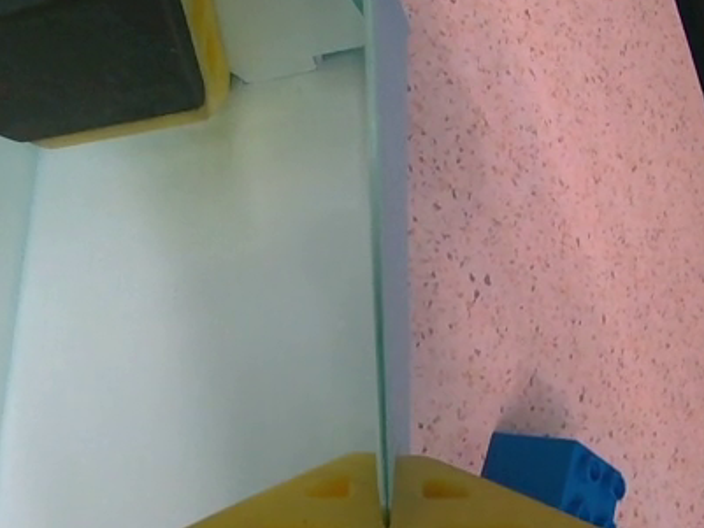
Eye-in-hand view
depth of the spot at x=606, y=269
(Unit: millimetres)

Maybe 333 mm.

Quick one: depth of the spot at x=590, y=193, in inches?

I'd say 13.1 in.

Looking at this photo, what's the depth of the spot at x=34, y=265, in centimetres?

The camera is 17.3 cm from the spot at x=34, y=265.

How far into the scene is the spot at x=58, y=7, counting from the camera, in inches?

3.4 in or so.

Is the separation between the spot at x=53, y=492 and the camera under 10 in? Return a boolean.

true

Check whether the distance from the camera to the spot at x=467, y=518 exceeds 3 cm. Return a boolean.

true

